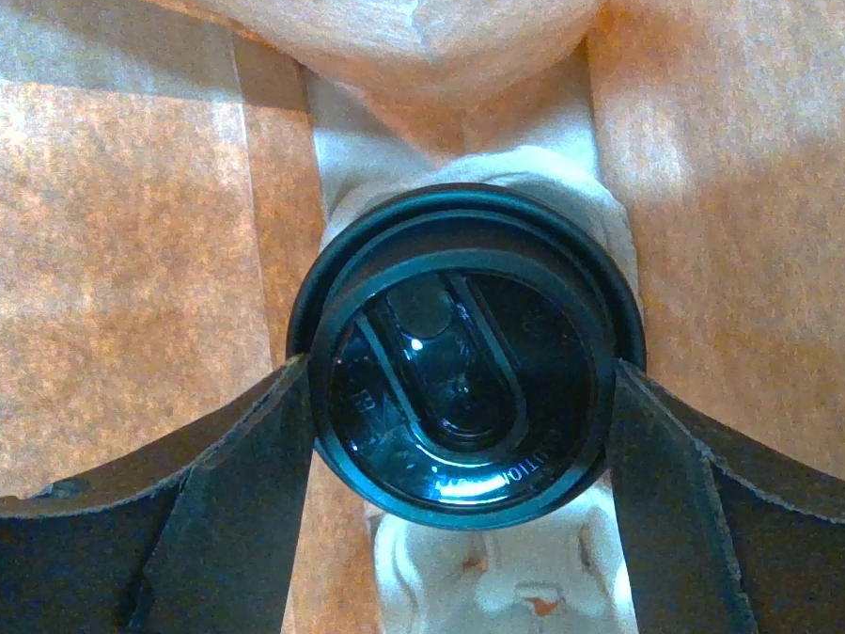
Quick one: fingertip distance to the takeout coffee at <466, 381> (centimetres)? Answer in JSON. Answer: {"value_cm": 0.6}
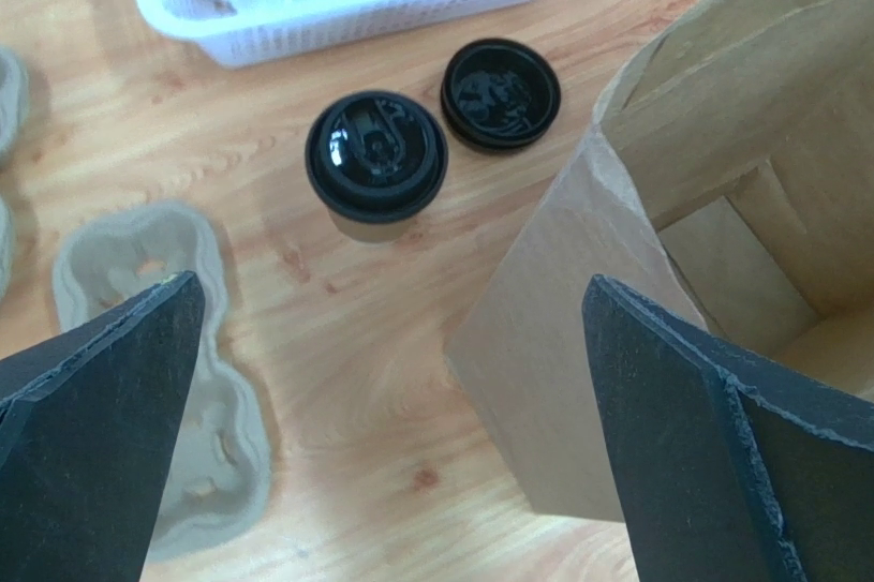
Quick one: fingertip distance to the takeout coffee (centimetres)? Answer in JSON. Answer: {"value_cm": 27.8}
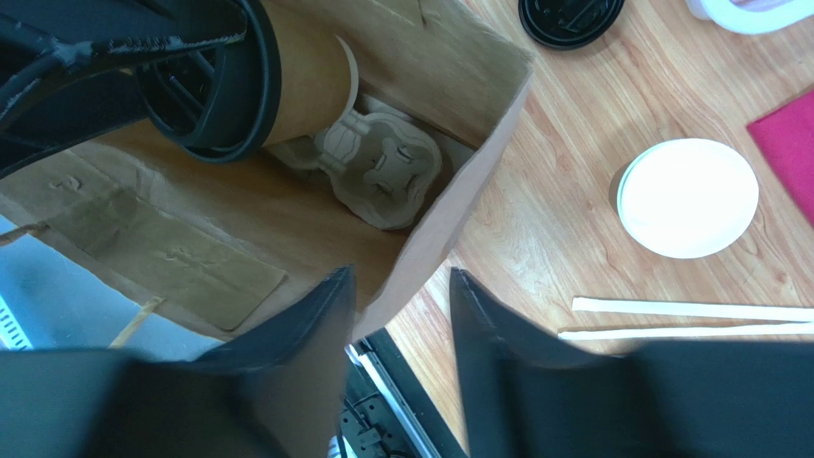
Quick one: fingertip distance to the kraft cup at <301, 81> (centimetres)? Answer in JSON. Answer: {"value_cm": 11.8}
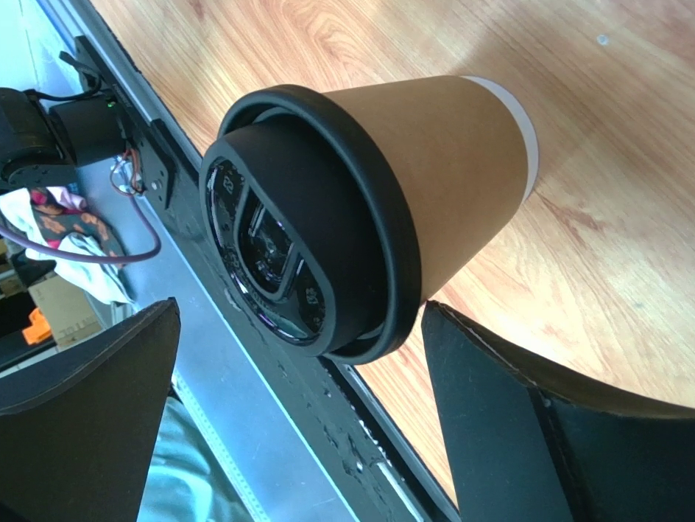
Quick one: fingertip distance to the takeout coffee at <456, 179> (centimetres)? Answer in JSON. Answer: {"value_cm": 6.1}
